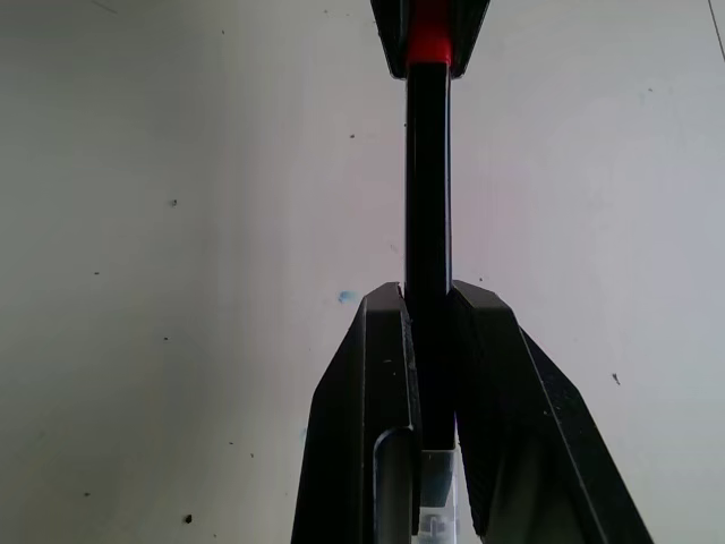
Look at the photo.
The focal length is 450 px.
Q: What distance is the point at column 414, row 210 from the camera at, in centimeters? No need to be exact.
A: 9
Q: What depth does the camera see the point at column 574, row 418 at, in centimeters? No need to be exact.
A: 6
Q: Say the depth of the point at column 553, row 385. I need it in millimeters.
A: 64
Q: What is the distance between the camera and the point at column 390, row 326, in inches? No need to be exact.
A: 3
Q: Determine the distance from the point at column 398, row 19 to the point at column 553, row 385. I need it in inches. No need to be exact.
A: 3
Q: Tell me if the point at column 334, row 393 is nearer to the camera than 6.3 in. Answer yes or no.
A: yes
